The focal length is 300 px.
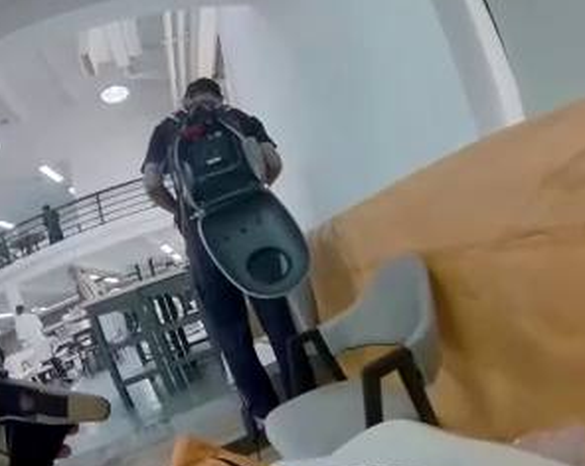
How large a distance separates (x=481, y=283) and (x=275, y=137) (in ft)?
5.58

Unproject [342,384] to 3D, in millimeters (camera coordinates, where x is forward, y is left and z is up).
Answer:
(855, -149, -478)

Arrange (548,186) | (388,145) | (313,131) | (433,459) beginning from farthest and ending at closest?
(313,131)
(388,145)
(548,186)
(433,459)

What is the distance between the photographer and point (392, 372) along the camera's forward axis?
50.2 centimetres

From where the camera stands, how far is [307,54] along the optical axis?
1.38 m

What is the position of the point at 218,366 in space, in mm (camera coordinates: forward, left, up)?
(2064, 582, -943)

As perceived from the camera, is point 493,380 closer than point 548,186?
No

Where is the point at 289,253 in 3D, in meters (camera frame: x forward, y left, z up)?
(1.184, 0.013, -0.079)

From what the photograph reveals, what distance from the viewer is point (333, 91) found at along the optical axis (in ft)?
4.03

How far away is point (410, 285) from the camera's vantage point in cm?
71.8

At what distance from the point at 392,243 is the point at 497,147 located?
0.46m

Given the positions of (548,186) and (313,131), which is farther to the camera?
(313,131)

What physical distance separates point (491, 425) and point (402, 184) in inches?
28.95

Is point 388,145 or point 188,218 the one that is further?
point 188,218

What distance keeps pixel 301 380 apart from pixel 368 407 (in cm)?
49.2

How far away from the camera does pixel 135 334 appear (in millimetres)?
1996

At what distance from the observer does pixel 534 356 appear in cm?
45.4

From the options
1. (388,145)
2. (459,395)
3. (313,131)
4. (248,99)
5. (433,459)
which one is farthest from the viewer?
(248,99)

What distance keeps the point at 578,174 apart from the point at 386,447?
1.778 feet

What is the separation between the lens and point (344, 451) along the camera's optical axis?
1.182 ft

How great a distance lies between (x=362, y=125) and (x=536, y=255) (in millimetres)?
768

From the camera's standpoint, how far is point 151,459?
1.16 meters

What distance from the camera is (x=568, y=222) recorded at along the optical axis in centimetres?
39.1
